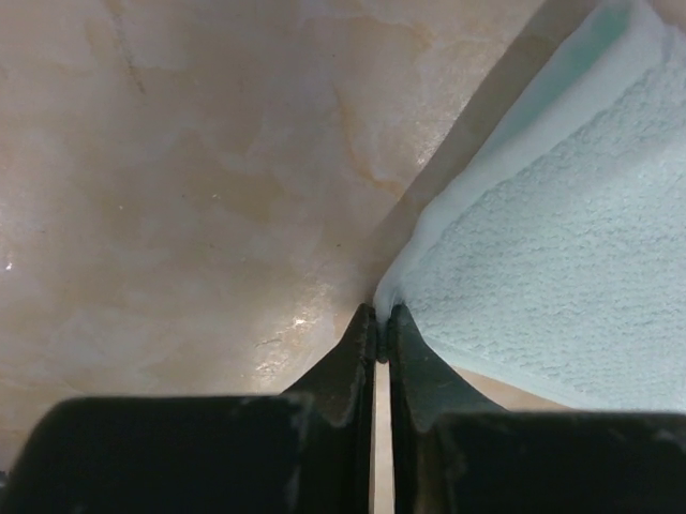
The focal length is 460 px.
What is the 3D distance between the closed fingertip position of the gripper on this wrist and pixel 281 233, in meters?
0.04

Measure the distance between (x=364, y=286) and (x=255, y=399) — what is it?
0.11 metres

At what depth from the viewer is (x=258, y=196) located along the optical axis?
0.410 ft

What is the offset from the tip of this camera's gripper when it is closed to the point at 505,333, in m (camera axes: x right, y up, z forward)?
(0.044, -0.008, 0.010)

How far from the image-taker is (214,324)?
15.5cm

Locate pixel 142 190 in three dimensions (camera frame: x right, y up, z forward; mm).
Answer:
(-51, 17, 122)

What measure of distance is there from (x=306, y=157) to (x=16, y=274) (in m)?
0.09

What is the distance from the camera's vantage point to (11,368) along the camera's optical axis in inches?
6.47

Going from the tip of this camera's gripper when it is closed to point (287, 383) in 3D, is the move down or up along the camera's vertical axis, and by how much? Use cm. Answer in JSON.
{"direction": "down", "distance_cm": 2.9}

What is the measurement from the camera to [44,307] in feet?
0.48

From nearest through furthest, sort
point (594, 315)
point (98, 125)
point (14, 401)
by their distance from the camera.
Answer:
1. point (98, 125)
2. point (594, 315)
3. point (14, 401)

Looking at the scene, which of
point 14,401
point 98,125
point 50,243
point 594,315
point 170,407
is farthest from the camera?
point 14,401

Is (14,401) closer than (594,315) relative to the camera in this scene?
No

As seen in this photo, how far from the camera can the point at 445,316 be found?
152 millimetres

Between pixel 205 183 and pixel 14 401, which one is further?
pixel 14 401

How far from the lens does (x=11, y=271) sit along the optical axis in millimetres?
137

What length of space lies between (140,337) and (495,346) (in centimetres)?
12.1

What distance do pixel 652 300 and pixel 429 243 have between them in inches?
3.35

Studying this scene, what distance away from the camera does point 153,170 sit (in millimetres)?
119

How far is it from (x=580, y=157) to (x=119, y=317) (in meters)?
0.14

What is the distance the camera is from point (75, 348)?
0.16 metres

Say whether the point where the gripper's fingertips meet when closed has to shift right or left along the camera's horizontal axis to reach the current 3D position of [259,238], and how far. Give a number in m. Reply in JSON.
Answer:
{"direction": "left", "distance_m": 0.037}

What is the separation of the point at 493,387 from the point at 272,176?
12.1 centimetres

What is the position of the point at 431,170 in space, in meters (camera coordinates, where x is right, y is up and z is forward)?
(0.024, 0.023, 0.122)

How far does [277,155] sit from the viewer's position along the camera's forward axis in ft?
0.39

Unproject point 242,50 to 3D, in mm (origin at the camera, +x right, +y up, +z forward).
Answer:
(-21, 45, 102)

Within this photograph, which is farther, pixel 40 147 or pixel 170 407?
pixel 40 147
